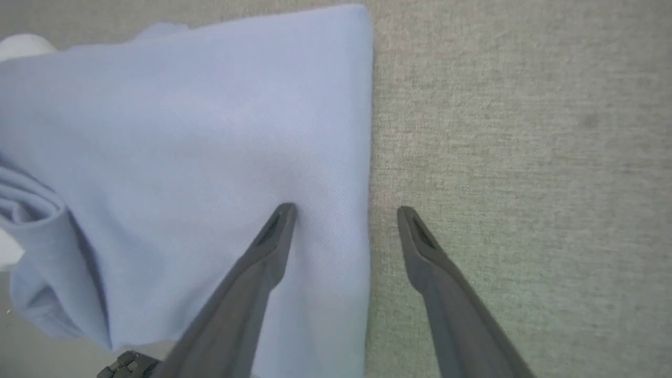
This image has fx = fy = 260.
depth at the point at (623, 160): 0.086 m.
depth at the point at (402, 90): 0.108 m.
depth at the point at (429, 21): 0.107 m.
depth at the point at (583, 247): 0.089 m.
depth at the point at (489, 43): 0.100 m.
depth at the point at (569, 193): 0.090 m.
